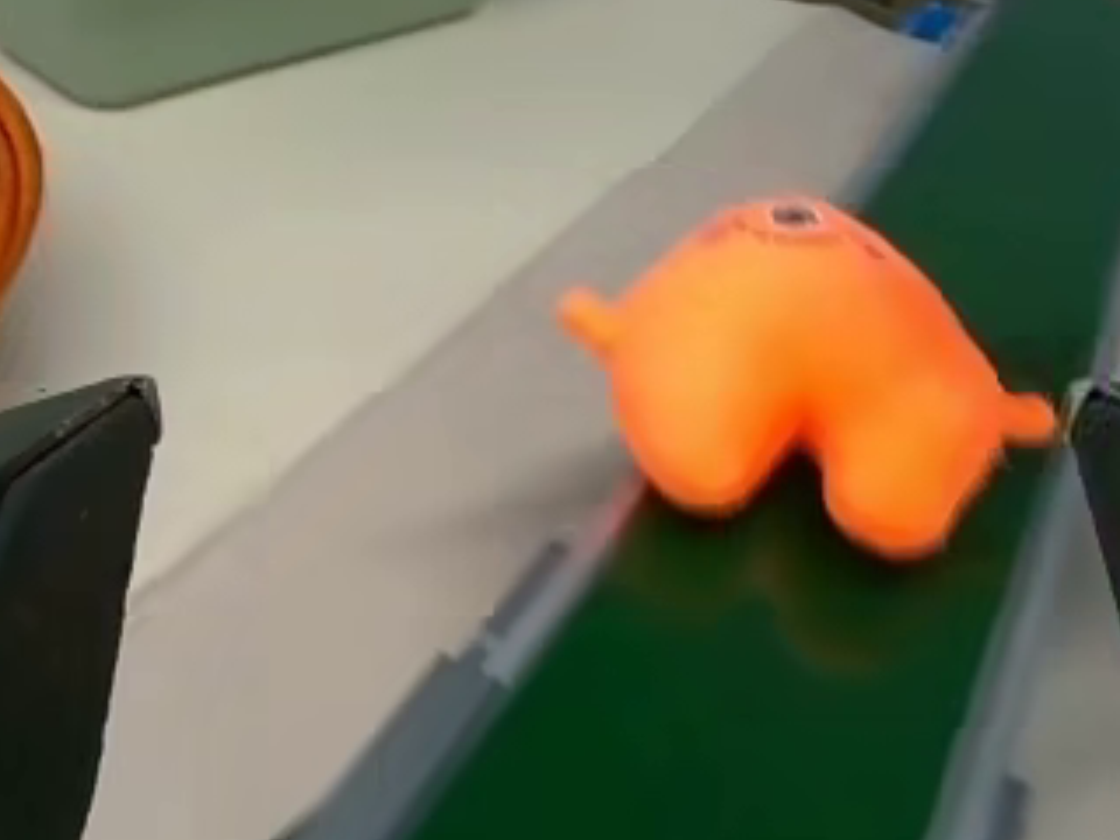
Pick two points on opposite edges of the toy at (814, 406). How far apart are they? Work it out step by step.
Physical size ≈ 8.7 cm
Opposite edges: (664, 256), (946, 538)
Size in pixels = √((946 - 664)² + (538 - 256)²) = 399 px
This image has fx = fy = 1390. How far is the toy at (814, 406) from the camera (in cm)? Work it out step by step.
Depth = focal length × physical size / size in pixels = 1390 × 8.7 / 399 = 30.3 cm
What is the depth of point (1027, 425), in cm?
34.5
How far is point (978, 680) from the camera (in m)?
0.276
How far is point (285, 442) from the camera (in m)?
0.416
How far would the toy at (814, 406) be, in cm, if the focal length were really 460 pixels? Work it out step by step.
Depth = focal length × physical size / size in pixels = 460 × 8.7 / 399 = 10.0 cm
